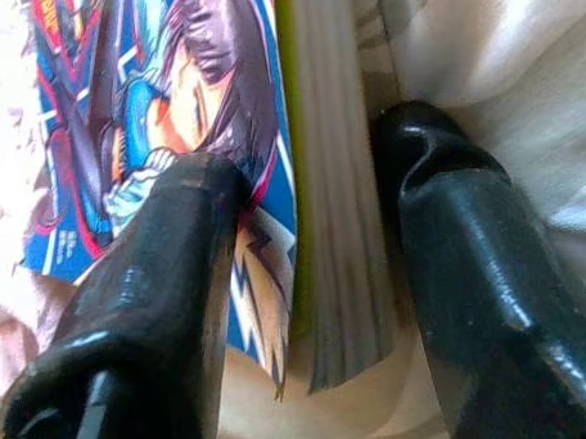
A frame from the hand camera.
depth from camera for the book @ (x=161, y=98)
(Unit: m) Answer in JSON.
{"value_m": 0.127}
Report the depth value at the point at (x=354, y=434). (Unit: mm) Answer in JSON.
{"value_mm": 114}
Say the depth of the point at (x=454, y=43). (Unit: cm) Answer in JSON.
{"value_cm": 8.4}
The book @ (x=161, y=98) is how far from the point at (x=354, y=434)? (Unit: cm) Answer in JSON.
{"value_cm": 9.2}
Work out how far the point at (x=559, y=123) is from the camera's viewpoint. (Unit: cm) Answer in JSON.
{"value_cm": 6.7}
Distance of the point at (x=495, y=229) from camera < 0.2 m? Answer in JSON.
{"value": true}
